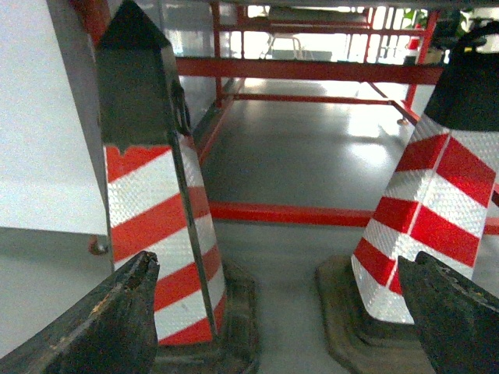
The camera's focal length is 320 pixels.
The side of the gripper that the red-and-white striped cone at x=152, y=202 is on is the left.
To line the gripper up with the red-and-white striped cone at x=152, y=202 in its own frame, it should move 162 millimetres to the left and 181 millimetres down.
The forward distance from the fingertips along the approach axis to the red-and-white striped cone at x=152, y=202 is 324 millimetres.
